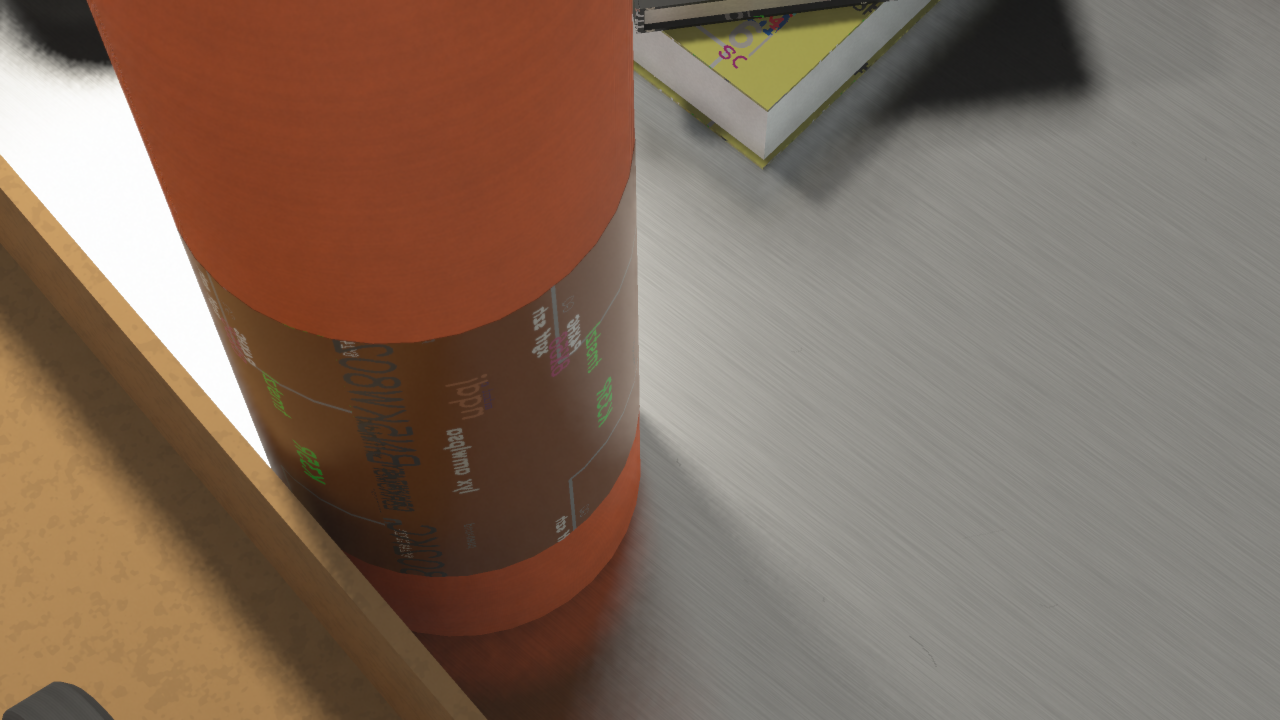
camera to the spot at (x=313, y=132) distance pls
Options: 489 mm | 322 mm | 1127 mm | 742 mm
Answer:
322 mm
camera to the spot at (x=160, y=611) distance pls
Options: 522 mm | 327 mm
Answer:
522 mm
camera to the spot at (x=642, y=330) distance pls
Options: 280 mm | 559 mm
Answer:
559 mm
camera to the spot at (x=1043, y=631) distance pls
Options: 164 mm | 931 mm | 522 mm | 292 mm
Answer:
522 mm
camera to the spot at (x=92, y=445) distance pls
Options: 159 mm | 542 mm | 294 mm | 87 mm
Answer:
542 mm
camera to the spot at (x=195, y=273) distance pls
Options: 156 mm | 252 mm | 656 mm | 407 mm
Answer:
407 mm
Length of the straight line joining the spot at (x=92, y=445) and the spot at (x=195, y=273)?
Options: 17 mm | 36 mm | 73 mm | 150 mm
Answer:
150 mm
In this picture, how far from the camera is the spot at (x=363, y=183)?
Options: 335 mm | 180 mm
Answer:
335 mm
